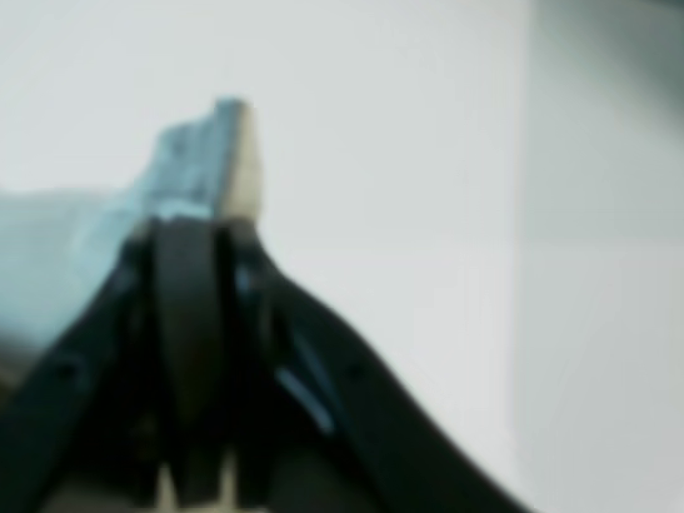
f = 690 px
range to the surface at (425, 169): 0.38 meters
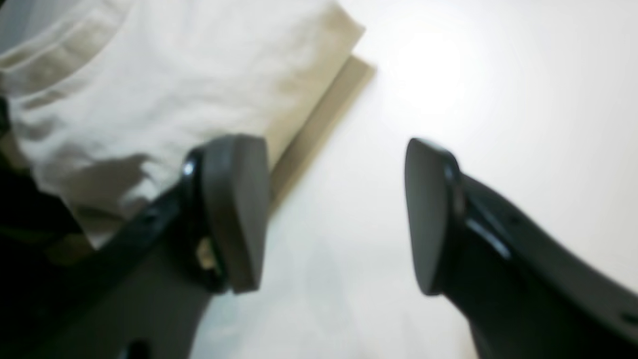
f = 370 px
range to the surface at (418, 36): 0.23 meters
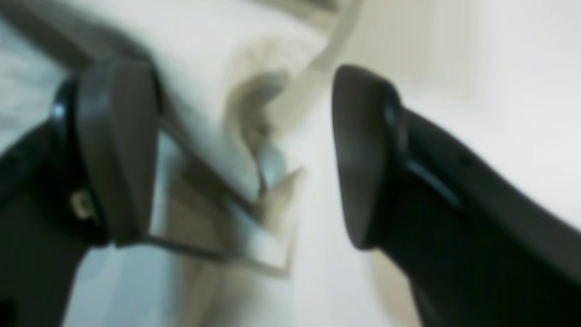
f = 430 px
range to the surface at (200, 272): 0.14 meters
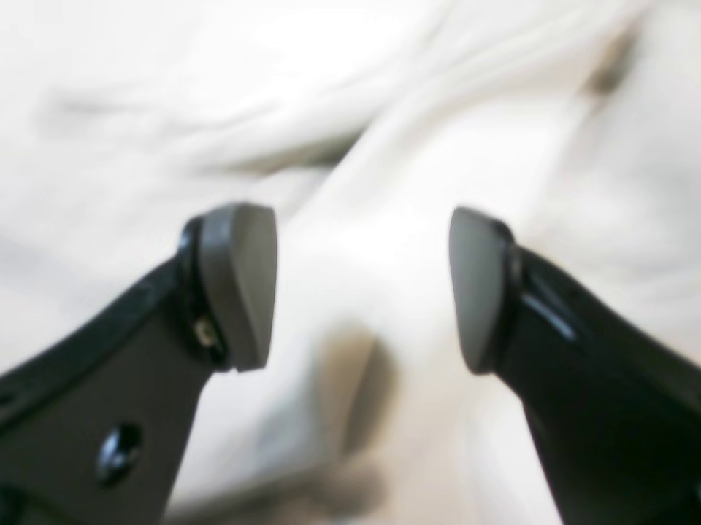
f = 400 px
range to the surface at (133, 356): 0.07 meters
